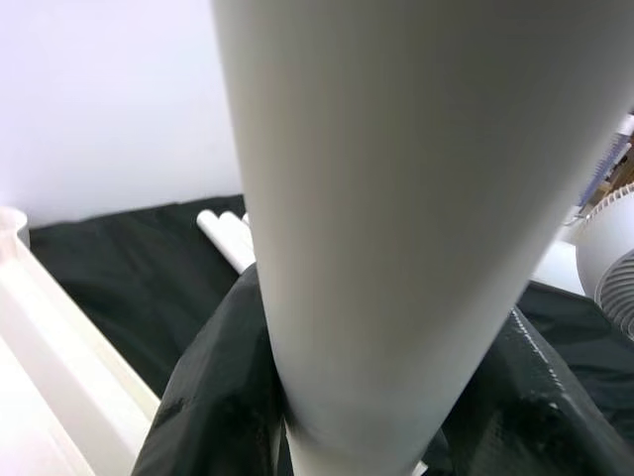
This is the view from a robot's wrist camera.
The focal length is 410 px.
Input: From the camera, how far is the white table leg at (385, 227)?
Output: about 5 centimetres
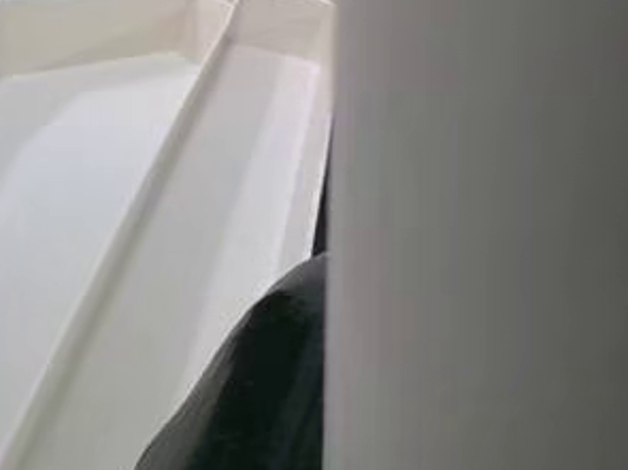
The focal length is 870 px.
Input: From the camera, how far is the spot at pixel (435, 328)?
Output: about 6 centimetres
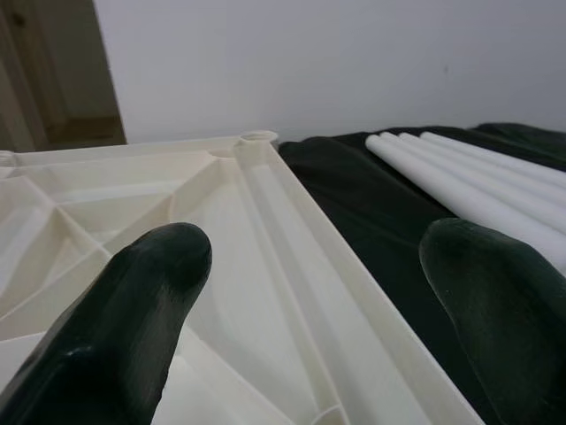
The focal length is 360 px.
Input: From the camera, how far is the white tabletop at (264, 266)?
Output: about 27 centimetres
